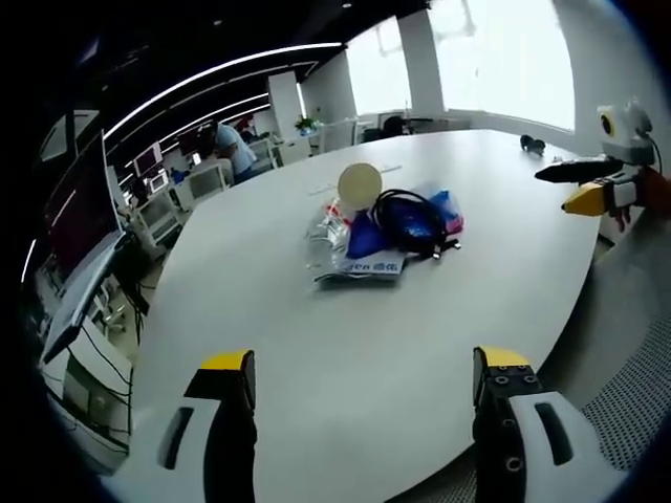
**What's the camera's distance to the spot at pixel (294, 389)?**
Approximately 0.169 m.

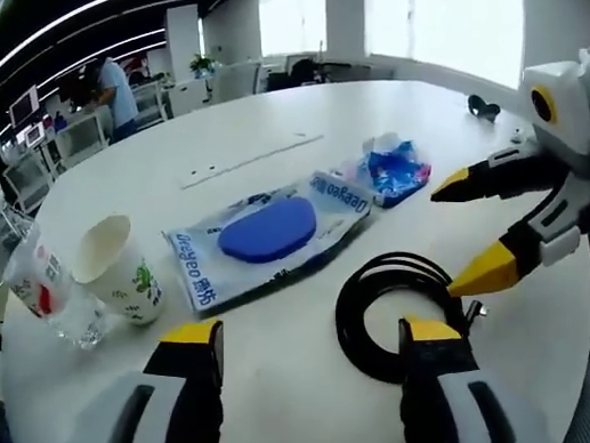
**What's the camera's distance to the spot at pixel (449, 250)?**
Approximately 0.220 m.

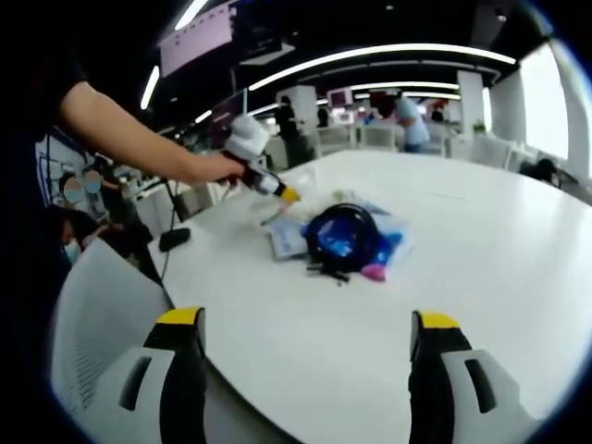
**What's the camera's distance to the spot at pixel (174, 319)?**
Approximately 0.079 m.

